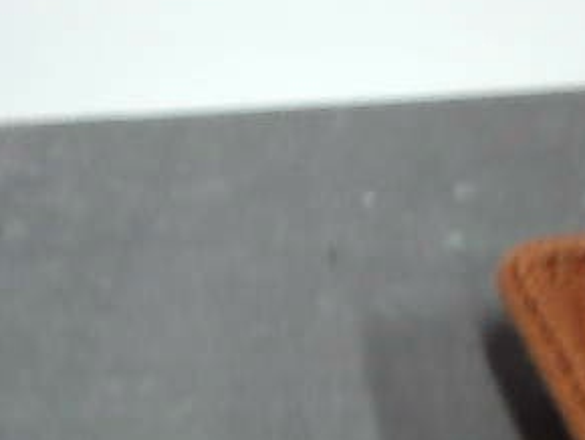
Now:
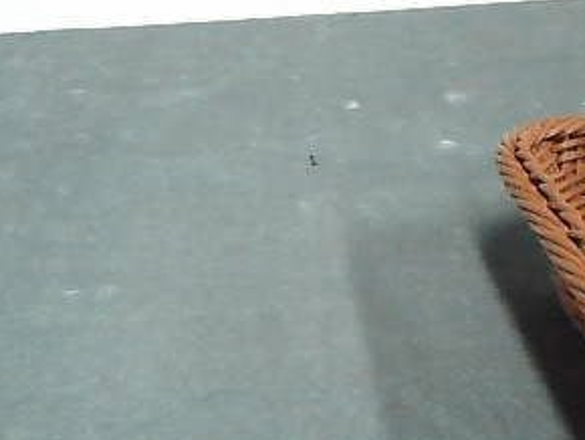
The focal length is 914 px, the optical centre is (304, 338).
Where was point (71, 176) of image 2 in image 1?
[112, 270]
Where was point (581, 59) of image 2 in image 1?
[581, 153]
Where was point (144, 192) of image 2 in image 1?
[178, 286]
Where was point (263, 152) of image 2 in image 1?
[286, 246]
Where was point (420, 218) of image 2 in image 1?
[430, 316]
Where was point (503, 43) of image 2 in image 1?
[508, 136]
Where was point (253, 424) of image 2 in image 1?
out of view
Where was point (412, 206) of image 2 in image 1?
[423, 304]
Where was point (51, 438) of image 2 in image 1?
out of view
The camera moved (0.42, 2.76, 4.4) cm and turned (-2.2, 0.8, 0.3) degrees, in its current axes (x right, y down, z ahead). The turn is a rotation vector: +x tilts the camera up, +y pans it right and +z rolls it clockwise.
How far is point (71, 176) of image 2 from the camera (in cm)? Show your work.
In image 1: (112, 270)
Lens distortion: small
Without the rotation = (112, 270) rotated by (2.2, -0.8, -0.3) degrees = (97, 235)
Parallax in y = 235 - 176 = 59 px
Pixels from centre = 235 - 338 = -103 px
Depth = (focal length * move down - pixels from centre * move ahead) / parallax = (914 * 2.76 - (-103) * 4.4) / 59 = (2522.64 - (-453.2)) / 59 = 2975.84 / 59 = 50.4 cm
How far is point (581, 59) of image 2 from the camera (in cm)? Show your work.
In image 1: (581, 153)
Lens distortion: small
Without the rotation = (581, 153) rotated by (2.2, -0.8, -0.3) degrees = (568, 116)
Parallax in y = 116 - 59 = 57 px
Pixels from centre = 116 - 338 = -222 px
Depth = (focal length * move down - pixels from centre * move ahead) / parallax = (914 * 2.76 - (-222) * 4.4) / 57 = (2522.64 - (-976.8)) / 57 = 3499.44 / 57 = 61.4 cm
